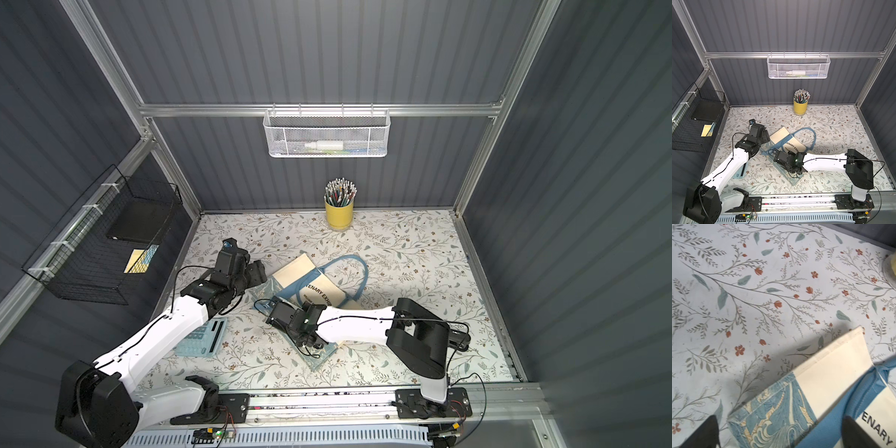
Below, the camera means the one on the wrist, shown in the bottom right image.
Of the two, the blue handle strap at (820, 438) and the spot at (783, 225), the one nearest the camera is the blue handle strap at (820, 438).
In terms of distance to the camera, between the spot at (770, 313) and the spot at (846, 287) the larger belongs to the spot at (846, 287).
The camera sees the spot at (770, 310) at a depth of 287 millimeters.
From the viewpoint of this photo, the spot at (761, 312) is 282 millimeters away.
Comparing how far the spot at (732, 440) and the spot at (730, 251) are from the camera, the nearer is the spot at (732, 440).
